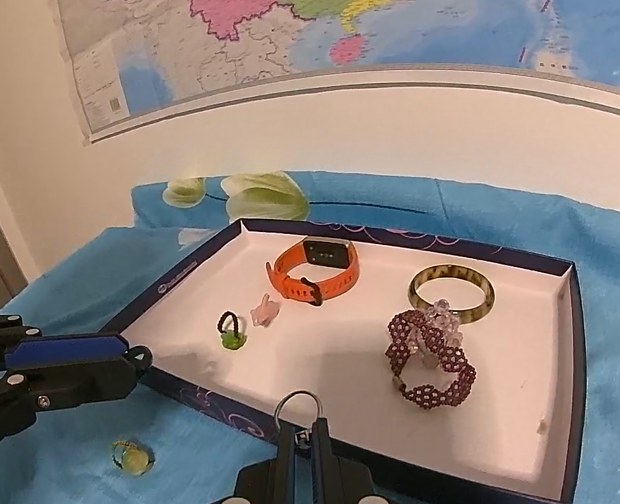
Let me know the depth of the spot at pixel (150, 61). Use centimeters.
Around 45.1 cm.
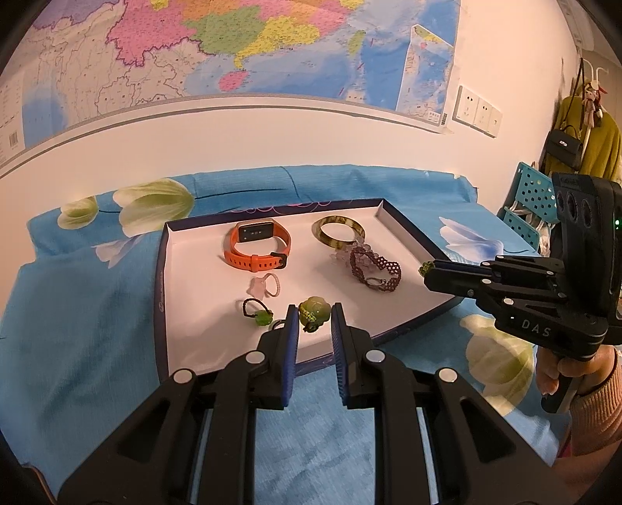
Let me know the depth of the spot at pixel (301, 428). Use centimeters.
Around 12.9 cm.
